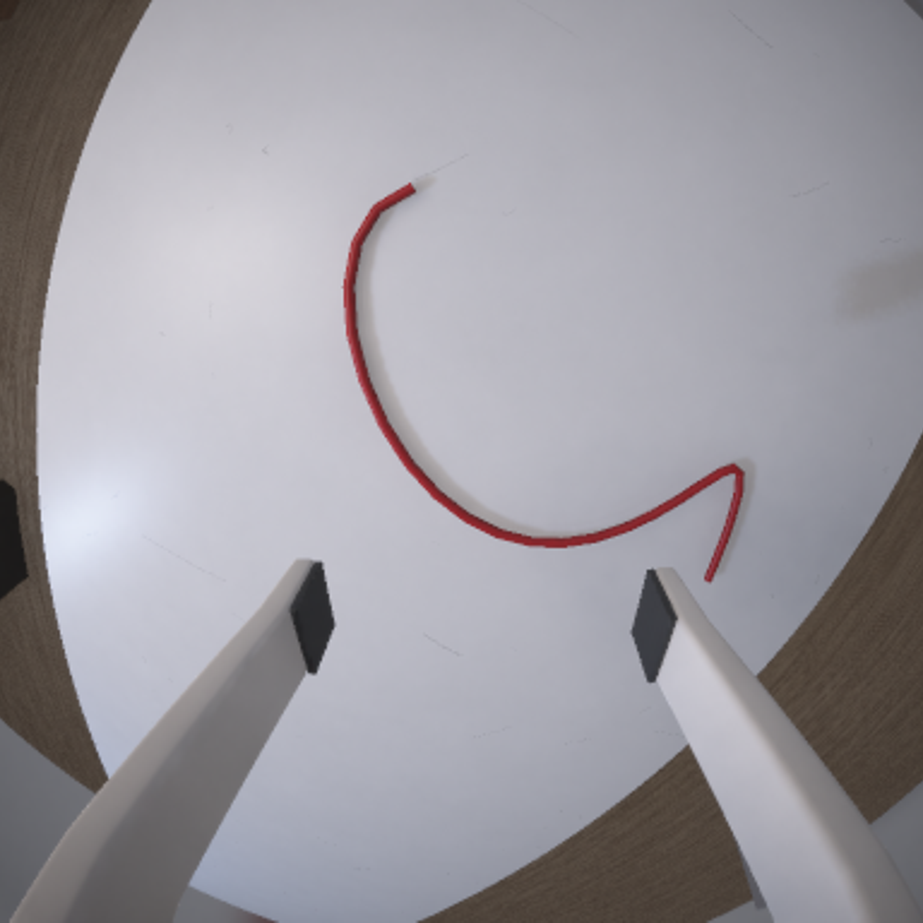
left or right from the jaws to point 429,162 ... left
Image vertical correction to aim the jaws at point 171,654 ... down
remaining fingertip advance to point 429,162 (cm) ... 11.1
fingertip-to-point 171,654 lateral offset (cm; use signs: + is right) ... -23.3
point 429,162 vertical misalignment, end effector frame (cm; use signs: + is up) ... +12.5
remaining fingertip advance to point 171,654 (cm) ... 10.3
